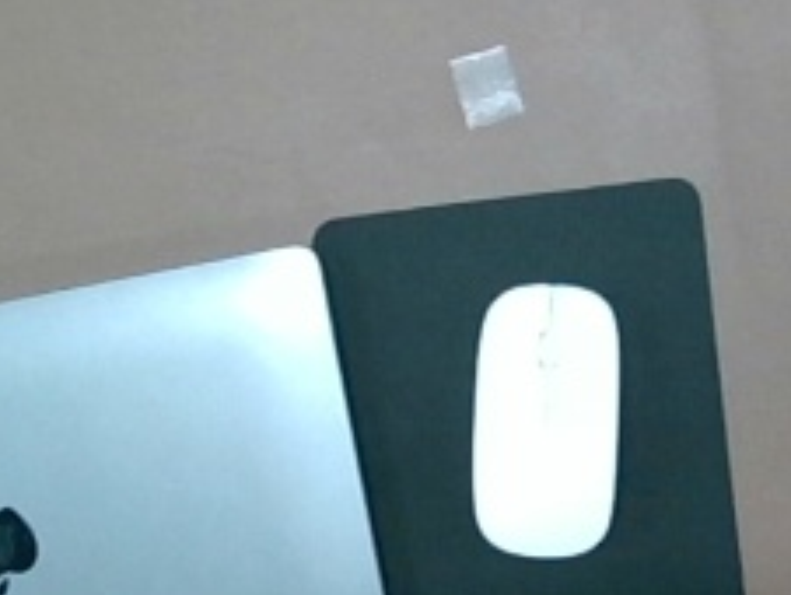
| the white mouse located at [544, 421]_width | 59 mm |
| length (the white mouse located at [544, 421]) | 113 mm |
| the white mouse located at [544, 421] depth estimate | 558 mm |
